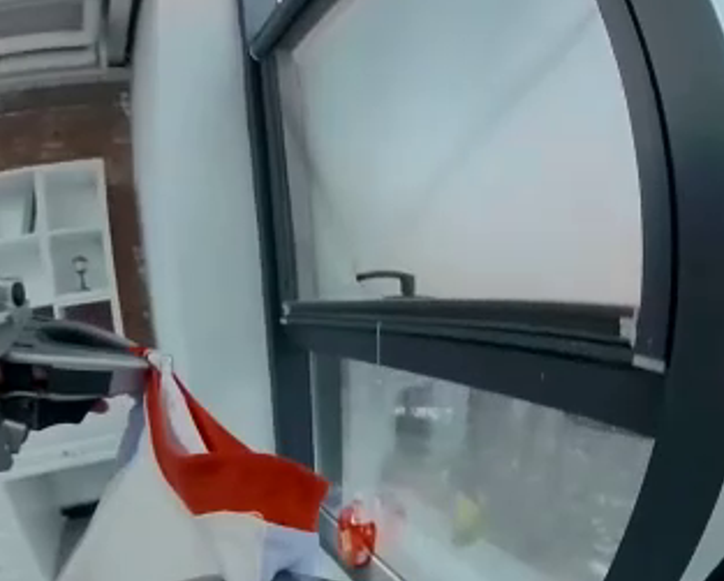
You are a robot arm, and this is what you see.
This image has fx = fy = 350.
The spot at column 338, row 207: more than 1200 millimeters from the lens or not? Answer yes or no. No.
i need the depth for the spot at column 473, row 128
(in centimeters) 54.5 centimeters.
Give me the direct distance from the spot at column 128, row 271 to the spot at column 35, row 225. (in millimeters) 551 millimeters.
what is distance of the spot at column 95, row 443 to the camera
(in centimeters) 100.1 centimeters.
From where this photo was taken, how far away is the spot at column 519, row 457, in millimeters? 504 millimeters.
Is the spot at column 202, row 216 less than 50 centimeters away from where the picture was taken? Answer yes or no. No.
